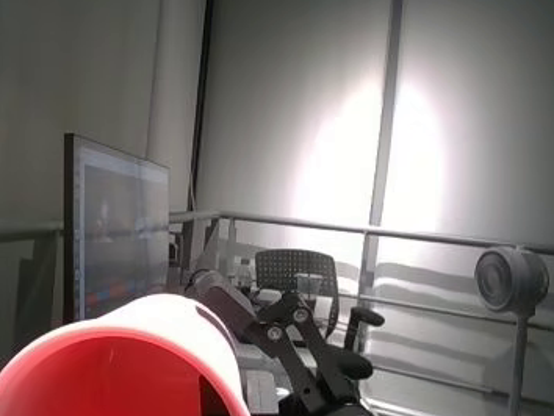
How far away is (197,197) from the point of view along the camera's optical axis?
123.81 inches

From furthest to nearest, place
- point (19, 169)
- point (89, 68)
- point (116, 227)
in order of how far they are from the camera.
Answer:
point (89, 68), point (19, 169), point (116, 227)

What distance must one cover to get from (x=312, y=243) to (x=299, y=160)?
403 millimetres

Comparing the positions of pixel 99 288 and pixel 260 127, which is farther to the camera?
pixel 260 127

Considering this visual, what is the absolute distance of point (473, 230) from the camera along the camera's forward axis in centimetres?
275.9

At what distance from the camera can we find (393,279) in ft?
9.413

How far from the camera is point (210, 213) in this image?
9.219ft

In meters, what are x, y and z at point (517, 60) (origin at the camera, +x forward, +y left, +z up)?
(2.717, -1.003, 0.623)

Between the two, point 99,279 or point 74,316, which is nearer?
point 74,316

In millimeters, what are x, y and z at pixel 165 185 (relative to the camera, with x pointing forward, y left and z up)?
(1558, 289, 58)

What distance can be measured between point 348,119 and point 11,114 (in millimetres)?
1851

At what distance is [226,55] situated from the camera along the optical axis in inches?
122.55

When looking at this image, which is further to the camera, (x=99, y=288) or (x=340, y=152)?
(x=340, y=152)

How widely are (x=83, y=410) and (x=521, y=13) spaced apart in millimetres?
2883

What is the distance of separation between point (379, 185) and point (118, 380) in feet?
8.925

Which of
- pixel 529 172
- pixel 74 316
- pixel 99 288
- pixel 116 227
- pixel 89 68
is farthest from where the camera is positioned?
pixel 529 172

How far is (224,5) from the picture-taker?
3120 mm

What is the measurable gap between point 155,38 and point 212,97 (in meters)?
0.801

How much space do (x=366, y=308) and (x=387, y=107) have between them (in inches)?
36.32

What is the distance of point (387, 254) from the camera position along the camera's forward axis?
287.6 centimetres

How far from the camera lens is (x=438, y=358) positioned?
2813 mm

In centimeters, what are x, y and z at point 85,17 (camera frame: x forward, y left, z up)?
(168.4, 54.1, 53.7)

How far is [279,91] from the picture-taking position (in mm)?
3025
